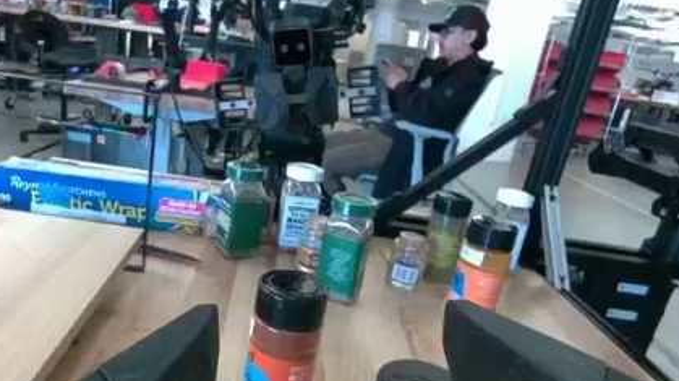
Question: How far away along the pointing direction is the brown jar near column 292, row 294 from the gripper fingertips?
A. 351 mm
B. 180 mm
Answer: B

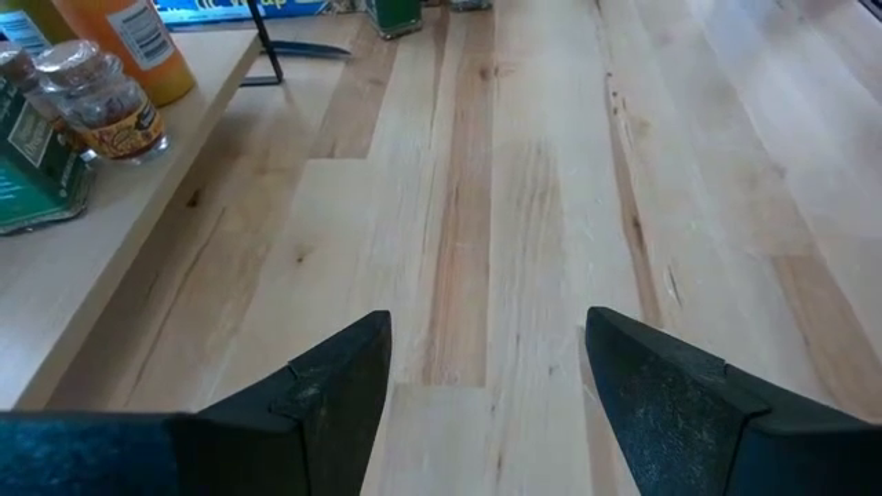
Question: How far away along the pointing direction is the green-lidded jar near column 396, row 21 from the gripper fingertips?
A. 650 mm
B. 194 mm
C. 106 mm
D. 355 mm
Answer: D

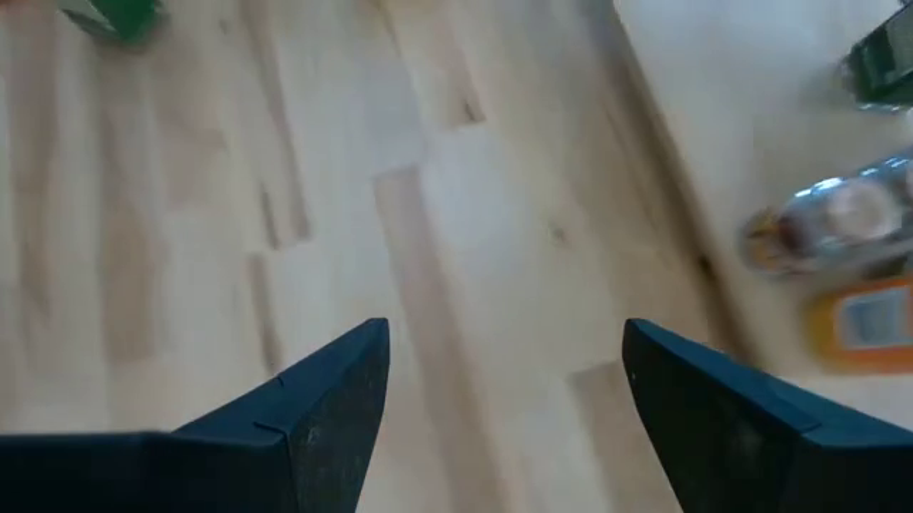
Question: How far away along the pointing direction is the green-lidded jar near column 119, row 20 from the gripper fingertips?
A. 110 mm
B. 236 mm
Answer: B

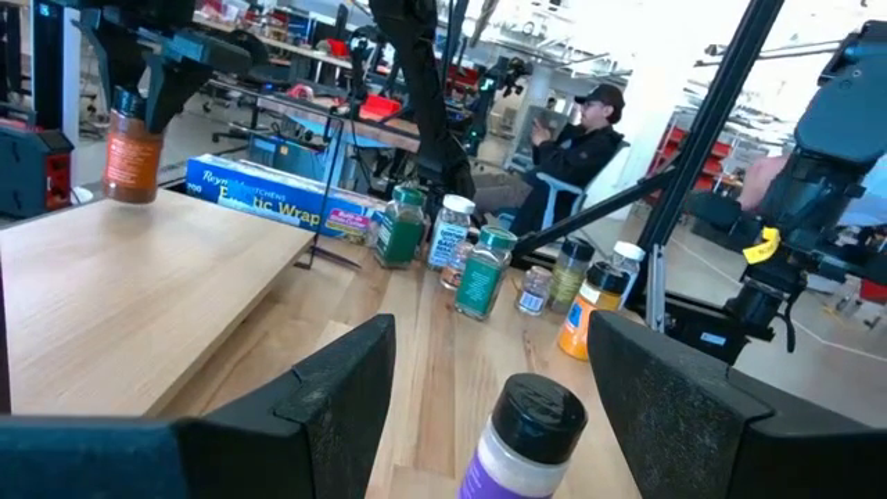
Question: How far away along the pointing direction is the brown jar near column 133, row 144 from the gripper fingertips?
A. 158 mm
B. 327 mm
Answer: B

